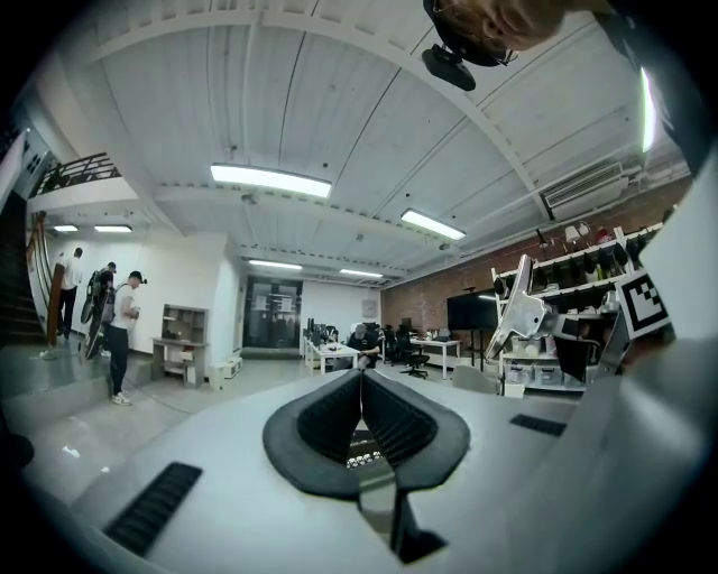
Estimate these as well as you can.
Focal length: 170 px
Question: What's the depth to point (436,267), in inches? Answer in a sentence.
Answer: From the lens, point (436,267) is about 165.9 inches away.

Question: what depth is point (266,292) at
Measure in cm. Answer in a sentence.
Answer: The distance from the camera to point (266,292) is 497.4 centimeters.

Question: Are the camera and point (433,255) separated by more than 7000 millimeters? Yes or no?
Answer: no

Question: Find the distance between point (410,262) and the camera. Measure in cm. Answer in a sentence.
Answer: From the viewpoint of this photo, point (410,262) is 463.1 centimeters away.

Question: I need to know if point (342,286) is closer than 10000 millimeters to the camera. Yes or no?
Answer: yes

